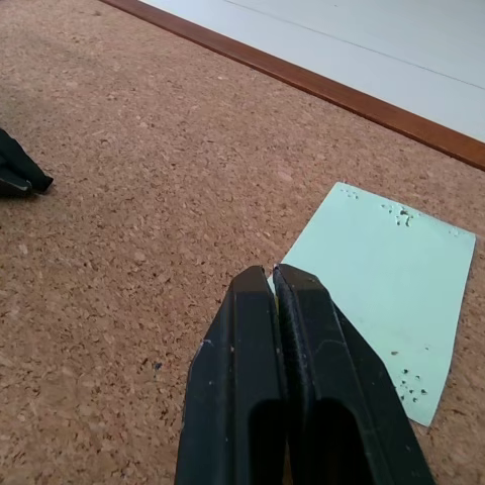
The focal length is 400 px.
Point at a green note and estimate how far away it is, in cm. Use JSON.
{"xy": [392, 265], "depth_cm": 12.3}
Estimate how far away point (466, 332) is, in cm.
10.8
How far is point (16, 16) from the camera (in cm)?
25.4
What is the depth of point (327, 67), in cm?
24.8
